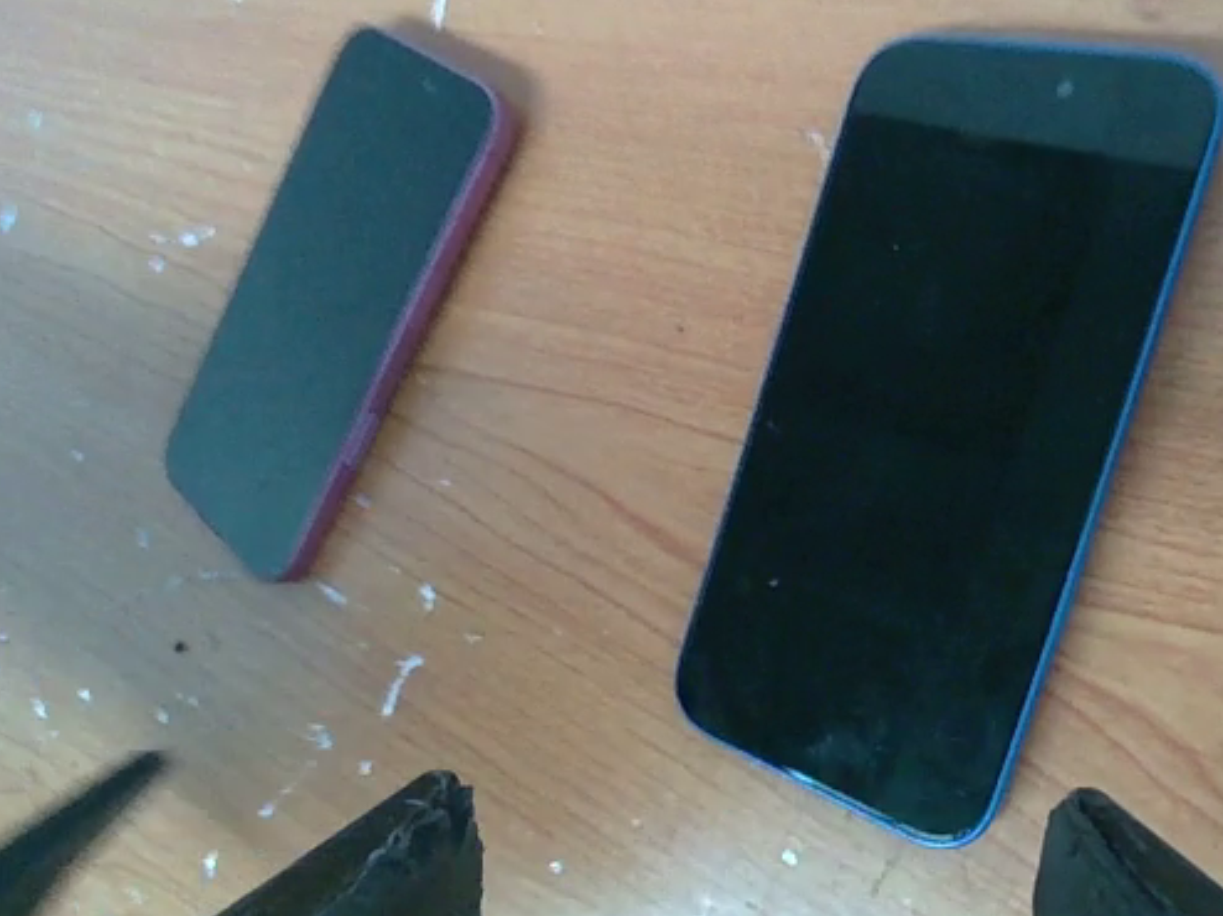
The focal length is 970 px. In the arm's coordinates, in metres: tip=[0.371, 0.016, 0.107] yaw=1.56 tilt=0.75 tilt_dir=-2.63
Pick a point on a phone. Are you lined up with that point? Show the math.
Phone: at (1013, 184)
Spot straight below the gripper: (979, 735)
Error right in the picture ≈ 0.012 m
Error up in the picture ≈ 0.100 m
Picture right, in the arm's axes = (cos(yaw), sin(yaw)) = (cos(1.56), sin(1.56)) = (0.011, 1.000)
Picture up, in the arm's axes = (-sin(yaw), cos(yaw)) = (-1.000, 0.011)
Move = error right · picture right + error up · picture up = 0.012 · (0.011, 1.000) + 0.100 · (-1.000, 0.011) = (-0.100, 0.013) m
Target = tip + move = (0.371, 0.016) + (-0.100, 0.013) = (0.271, 0.029) m
Distance to move = √((-0.100)² + 0.013²) = 0.101 m
Lined up (within 0.02 m)? 0.101 ≥ 0.02, so no
